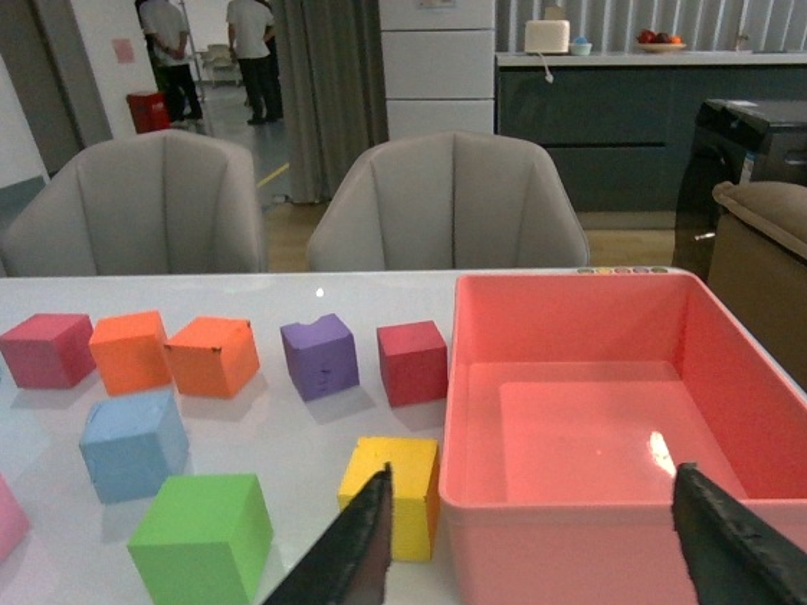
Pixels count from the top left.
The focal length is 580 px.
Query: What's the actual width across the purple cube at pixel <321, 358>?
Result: 6.7 centimeters
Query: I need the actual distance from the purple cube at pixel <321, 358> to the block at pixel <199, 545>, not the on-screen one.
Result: 24.8 centimeters
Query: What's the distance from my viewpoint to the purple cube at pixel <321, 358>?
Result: 56.5 centimeters
